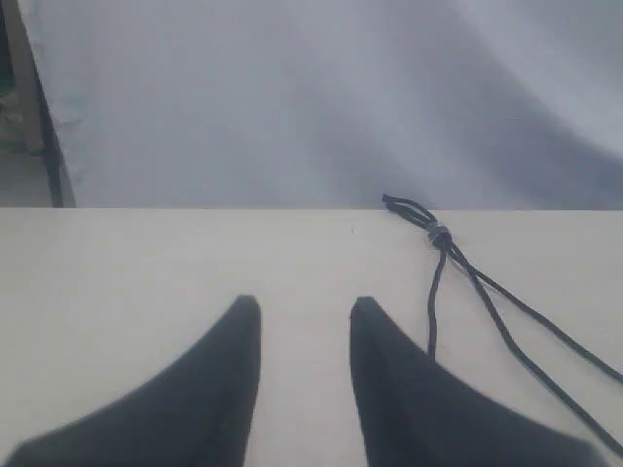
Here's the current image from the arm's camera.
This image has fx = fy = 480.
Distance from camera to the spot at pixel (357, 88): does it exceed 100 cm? Nope.
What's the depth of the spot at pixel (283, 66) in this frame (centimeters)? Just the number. 72.9
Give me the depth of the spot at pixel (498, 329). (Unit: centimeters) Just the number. 47.4
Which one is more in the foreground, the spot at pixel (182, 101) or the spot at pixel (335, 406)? spot at pixel (335, 406)
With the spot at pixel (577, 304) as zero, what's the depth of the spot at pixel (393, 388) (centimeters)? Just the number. -45.0
